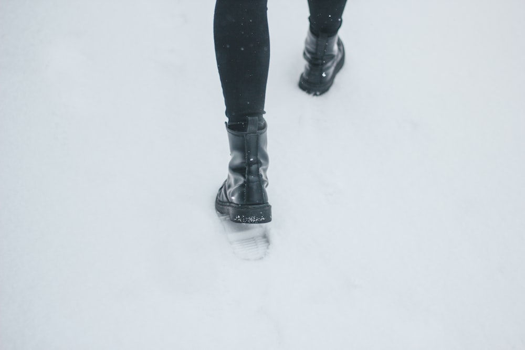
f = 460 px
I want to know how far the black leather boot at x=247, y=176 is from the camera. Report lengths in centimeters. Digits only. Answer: 84.4
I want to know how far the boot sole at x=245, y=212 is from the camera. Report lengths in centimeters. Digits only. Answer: 85.2
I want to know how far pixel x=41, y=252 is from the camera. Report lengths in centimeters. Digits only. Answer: 84.2
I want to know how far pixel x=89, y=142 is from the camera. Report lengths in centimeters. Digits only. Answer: 98.4
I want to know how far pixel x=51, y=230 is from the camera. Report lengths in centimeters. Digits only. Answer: 86.8
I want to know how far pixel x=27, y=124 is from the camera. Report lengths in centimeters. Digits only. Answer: 98.4
